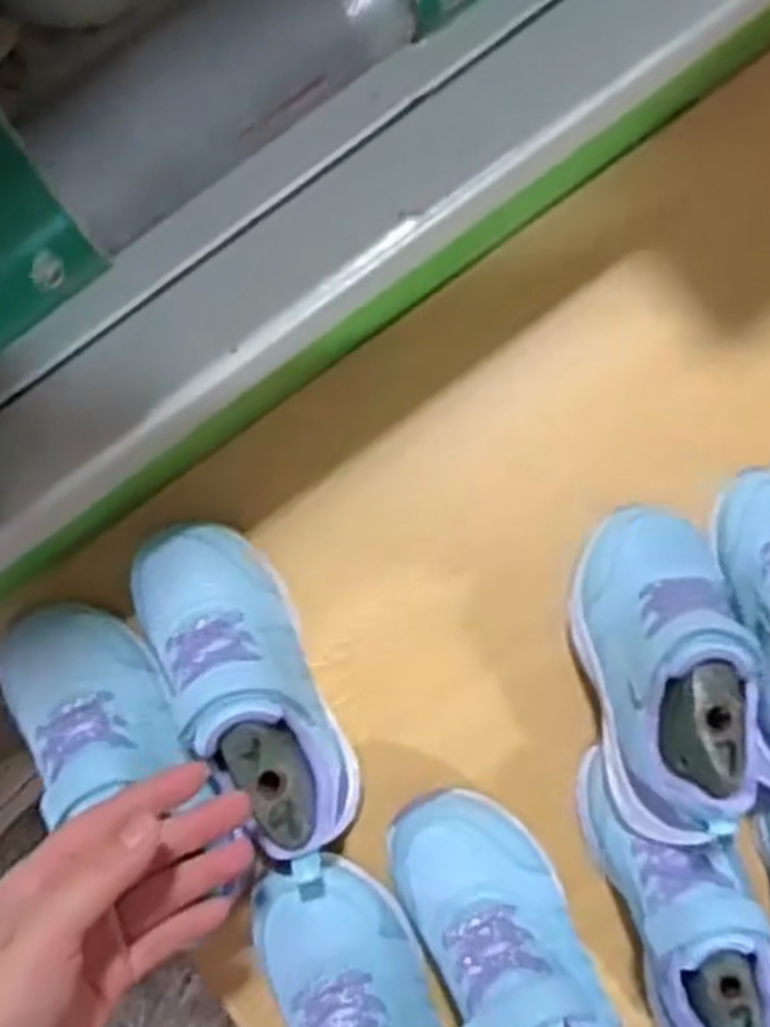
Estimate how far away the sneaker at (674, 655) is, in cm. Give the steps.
Opposite edges: (622, 509), (711, 841)
Physical size across the view ~ 16.9 cm
Apparent size = sqrt((711 - 622)**2 + (841 - 509)**2) = 344 px
Focal length ~ 1090 px
Depth = focal length * physical size / apparent size = 1090 * 16.9 / 344 = 53.5 cm
